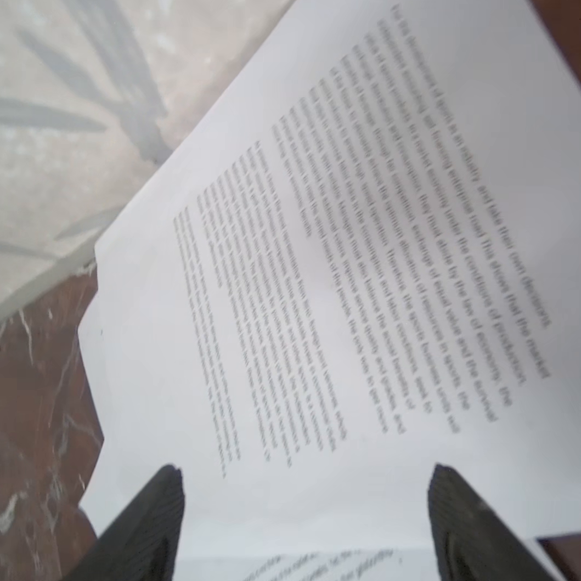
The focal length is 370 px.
my fingertips and the top sheet at (x=416, y=281): how far apart?
1: 1.5 inches
2: 0.7 inches
3: 3.2 inches

3

